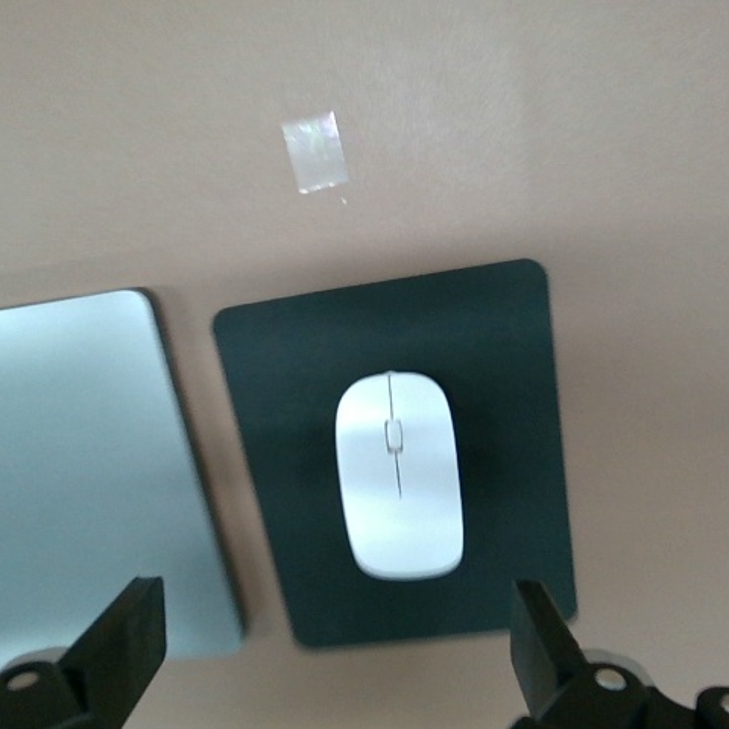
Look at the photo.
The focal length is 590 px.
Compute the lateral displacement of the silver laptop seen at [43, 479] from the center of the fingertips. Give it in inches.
6.5 inches to the left
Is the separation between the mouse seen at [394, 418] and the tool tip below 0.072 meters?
no
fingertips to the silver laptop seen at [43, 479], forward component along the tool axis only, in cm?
14.4 centimeters
